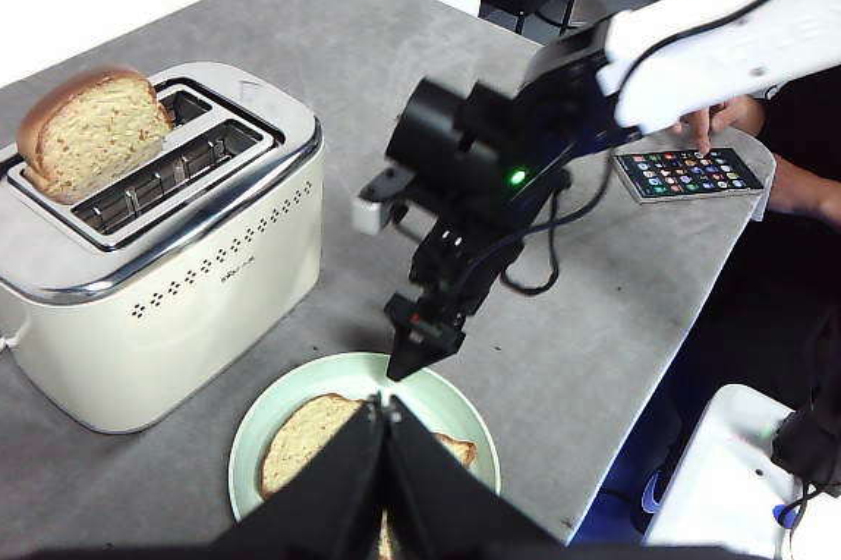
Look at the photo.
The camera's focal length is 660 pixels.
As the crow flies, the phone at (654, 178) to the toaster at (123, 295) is 61.9 cm.
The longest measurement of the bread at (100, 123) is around 10.3 cm.
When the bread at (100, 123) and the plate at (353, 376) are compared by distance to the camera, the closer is the bread.
